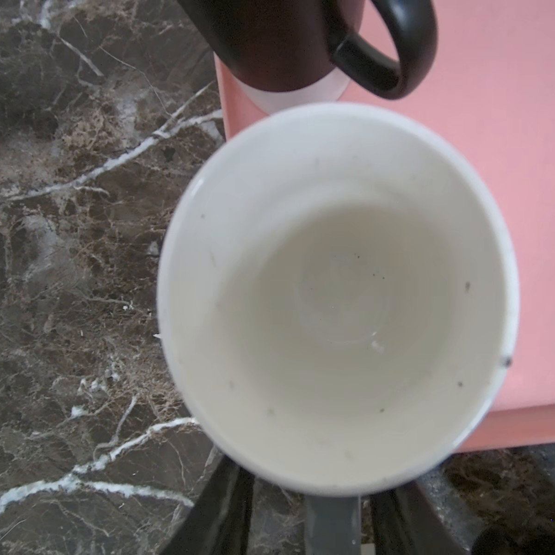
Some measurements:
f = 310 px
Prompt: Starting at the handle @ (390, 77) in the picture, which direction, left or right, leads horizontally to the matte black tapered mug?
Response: left

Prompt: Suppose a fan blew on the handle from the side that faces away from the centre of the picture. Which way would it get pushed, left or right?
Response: left

